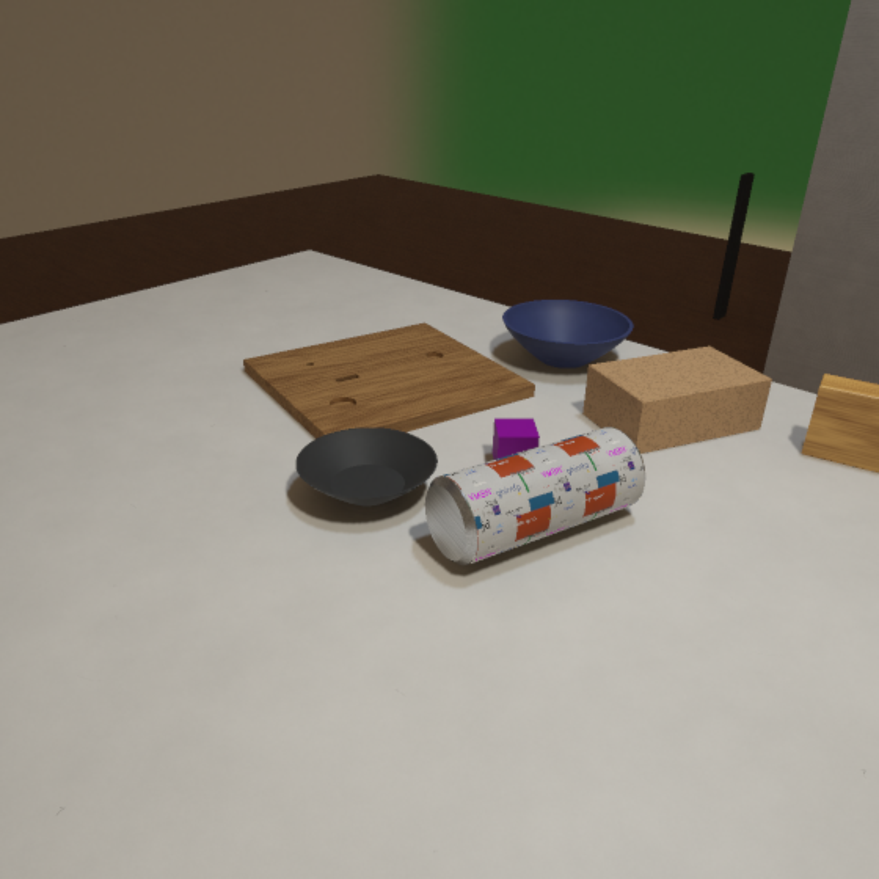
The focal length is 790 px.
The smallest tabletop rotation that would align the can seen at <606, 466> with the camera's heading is 58°.
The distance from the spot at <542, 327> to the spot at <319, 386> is 23.9 cm.
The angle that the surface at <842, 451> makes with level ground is 90°.
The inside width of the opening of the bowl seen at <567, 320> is 11.2 cm.
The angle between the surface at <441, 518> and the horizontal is 90°.
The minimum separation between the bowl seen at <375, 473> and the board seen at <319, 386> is 1.8 cm.
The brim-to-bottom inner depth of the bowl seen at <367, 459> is 1.8 cm.
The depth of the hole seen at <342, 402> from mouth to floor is 0.4 cm.
